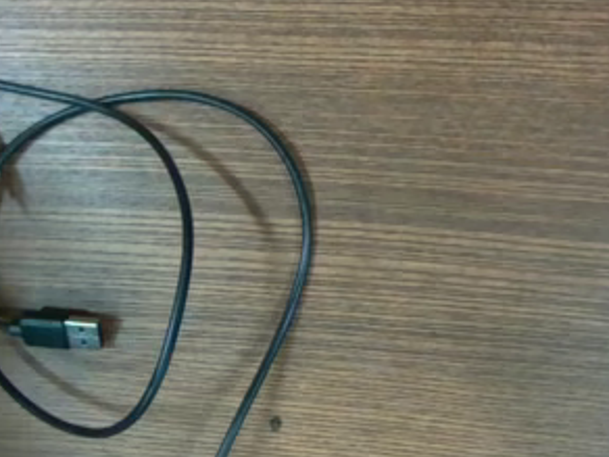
1. I want to know how far the point at [468, 337] is from the point at [411, 376]. Answer in centimetres.
2.5 cm.
2. Compute the depth of the point at [411, 376] in camera coordinates. Answer in centimetres.
24.1 cm.
3. Along the viewing direction, how far away is the point at [195, 38] in centimetres?
24.8 cm.
4. How far from the camera would you say the point at [441, 372] is in centimetres?
24.0 cm.
5. Can you measure the point at [195, 38] to the point at [201, 113] in centimetres?
2.7 cm.
6. Tell me how far into the scene the point at [57, 203] sits, measured from the camera. Answer in centimetres.
25.1 cm.
7. distance from camera to the point at [585, 167] in centimetres?
23.8 cm.
8. camera to the point at [468, 337] distance pls
Answer in centimetres.
24.0 cm.
